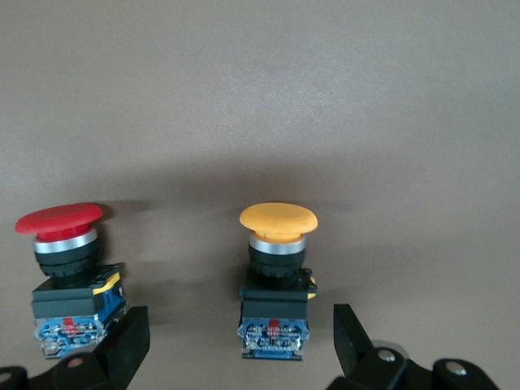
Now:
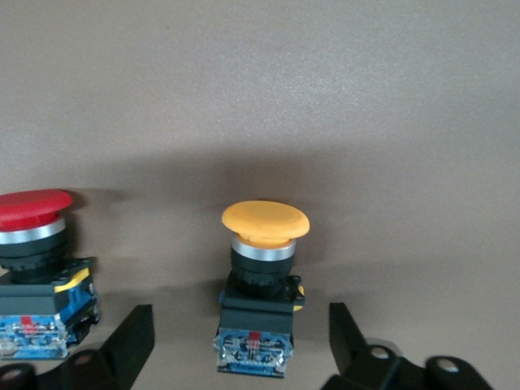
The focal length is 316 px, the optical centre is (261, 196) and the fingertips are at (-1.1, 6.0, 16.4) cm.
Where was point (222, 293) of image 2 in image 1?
[242, 287]
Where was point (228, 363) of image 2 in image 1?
[252, 350]
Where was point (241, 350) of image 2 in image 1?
[263, 337]
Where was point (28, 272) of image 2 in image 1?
[68, 278]
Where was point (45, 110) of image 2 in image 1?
[74, 132]
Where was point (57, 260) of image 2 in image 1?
[92, 266]
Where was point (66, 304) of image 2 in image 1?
[102, 305]
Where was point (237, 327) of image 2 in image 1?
[258, 316]
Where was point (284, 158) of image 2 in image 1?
[291, 163]
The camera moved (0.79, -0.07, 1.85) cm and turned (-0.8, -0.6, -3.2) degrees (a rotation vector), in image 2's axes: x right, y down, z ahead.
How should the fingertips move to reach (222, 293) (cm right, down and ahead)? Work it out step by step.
Match in image 1: (242, 287)
Lens distortion: small, but the parallax is too slight for a reliable depth
Estimated depth: about 15.6 cm
Right of the camera = (x - centre x) * depth / focal length = (222 - 261) * 15.6 / 316 = -1.9 cm
Down from the camera = (y - centre y) * depth / focal length = (293 - 196) * 15.6 / 316 = 4.8 cm
Offset = (right, down, depth) - fingertips = (-1.9, 4.8, 15.6) - (-1.1, 6.0, 16.4) = (-0.8, -1.2, -0.8) cm
Between the fingers? maybe
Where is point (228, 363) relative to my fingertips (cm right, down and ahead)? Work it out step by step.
Match in image 1: (252, 350)
Lens distortion: small
With the camera's turn undone = (252, 350) rotated by (0.8, 0.6, 3.2) degrees = (247, 344)
Parallax in x = 247 - 228 = 19 px
Pixels from centre = 247 - 261 = -14 px
Depth = (focal length * move right - pixels from centre * move ahead) / parallax = (316 * 0.79 - (-14) * 1.85) / 19 = (249.64 - (-25.9)) / 19 = 275.54 / 19 = 14.5 cm
Right of the camera = (x - centre x) * depth / focal length = (228 - 261) * 14.5 / 316 = -1.5 cm
Down from the camera = (y - centre y) * depth / focal length = (363 - 196) * 14.5 / 316 = 7.7 cm
Offset = (right, down, depth) - fingertips = (-1.5, 7.7, 14.5) - (-1.1, 6.0, 16.4) = (-0.4, 1.7, -1.9) cm
Between the fingers? maybe
